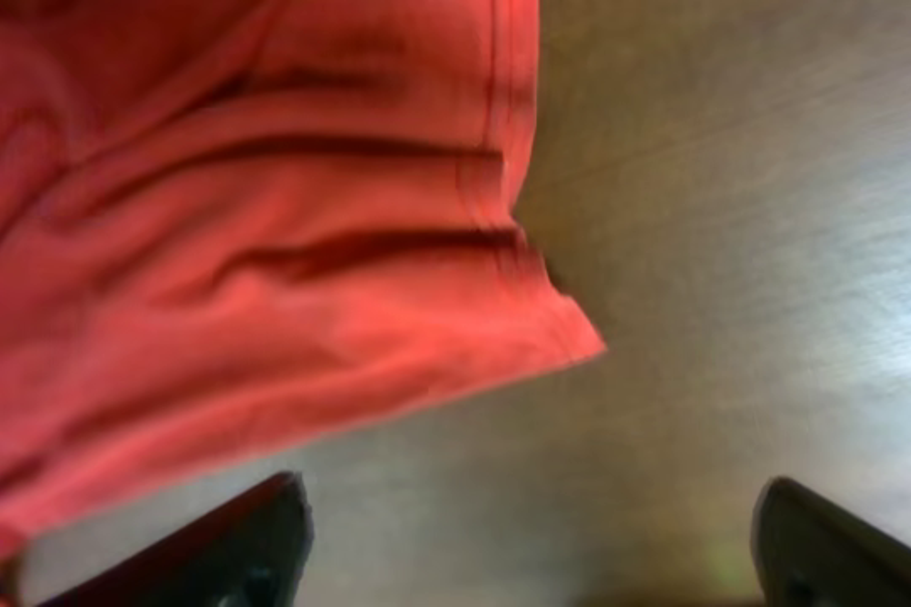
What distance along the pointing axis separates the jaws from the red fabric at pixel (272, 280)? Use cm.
12 cm
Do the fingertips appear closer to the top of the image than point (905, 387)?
No
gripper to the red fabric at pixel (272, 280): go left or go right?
Left
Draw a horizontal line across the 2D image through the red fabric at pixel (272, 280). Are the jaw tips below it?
Yes
